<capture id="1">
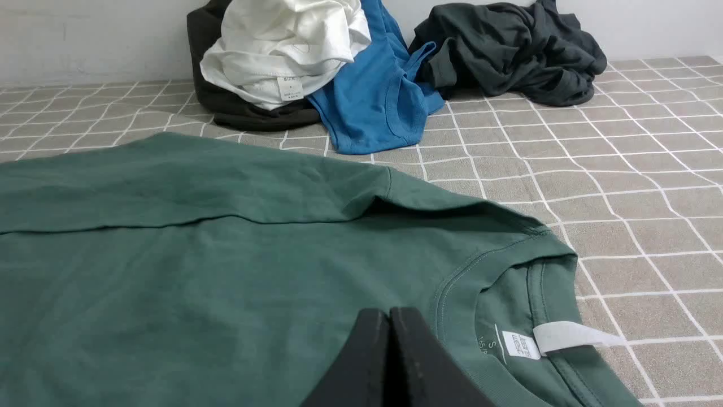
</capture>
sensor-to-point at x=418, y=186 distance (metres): 0.420
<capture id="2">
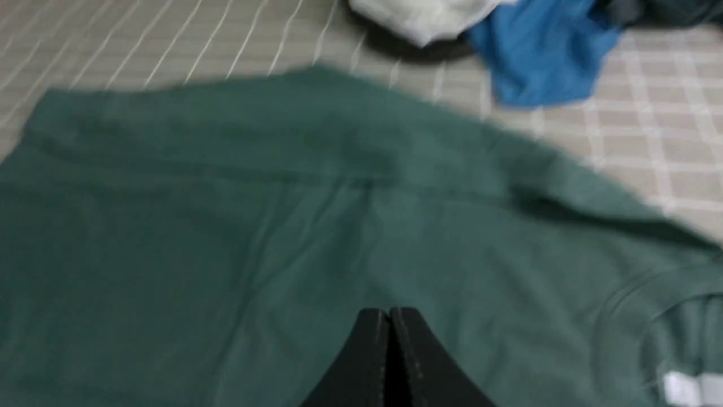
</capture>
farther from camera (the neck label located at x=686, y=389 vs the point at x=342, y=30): point at x=342, y=30
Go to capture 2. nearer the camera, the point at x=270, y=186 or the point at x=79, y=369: point at x=79, y=369
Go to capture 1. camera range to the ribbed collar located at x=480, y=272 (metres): 0.359
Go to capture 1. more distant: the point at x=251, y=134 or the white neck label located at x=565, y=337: point at x=251, y=134
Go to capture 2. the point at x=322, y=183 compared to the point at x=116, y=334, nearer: point at x=116, y=334
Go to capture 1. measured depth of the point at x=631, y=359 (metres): 0.293
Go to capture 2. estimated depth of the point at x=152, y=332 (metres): 0.395
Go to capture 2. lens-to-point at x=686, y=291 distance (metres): 0.361
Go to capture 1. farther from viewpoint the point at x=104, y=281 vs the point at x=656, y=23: point at x=656, y=23
